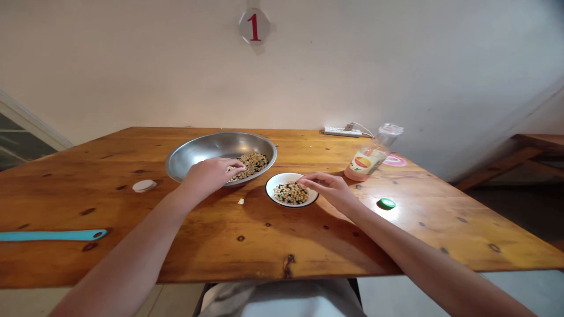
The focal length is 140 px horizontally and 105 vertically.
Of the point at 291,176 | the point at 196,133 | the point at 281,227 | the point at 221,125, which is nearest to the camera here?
the point at 281,227

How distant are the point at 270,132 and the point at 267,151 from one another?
0.315 meters

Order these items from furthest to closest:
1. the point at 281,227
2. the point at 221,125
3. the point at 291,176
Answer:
the point at 221,125 → the point at 291,176 → the point at 281,227

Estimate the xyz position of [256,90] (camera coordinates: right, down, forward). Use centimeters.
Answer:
(-9.3, -41.2, 62.8)

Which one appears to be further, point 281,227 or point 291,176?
point 291,176

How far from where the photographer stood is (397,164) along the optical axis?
46.0cm

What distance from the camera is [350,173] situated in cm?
37.4

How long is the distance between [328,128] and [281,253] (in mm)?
664

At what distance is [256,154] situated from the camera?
41.6 cm

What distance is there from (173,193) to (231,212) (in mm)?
120

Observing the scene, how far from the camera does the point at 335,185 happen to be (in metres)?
0.242

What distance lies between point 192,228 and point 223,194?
0.096m

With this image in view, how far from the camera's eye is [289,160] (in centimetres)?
46.1

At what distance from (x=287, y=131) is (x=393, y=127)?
0.446 metres

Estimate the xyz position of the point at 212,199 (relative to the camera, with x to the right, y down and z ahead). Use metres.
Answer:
(-0.140, 0.120, 0.303)

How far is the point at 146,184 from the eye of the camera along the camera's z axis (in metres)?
0.328

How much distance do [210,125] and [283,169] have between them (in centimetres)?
51.9

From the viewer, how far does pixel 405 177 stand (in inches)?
15.72

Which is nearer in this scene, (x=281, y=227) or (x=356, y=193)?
(x=281, y=227)

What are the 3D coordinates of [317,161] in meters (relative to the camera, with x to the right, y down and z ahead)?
(0.135, 0.012, 0.452)

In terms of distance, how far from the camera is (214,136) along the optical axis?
390 millimetres

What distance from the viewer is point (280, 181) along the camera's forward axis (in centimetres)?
33.6
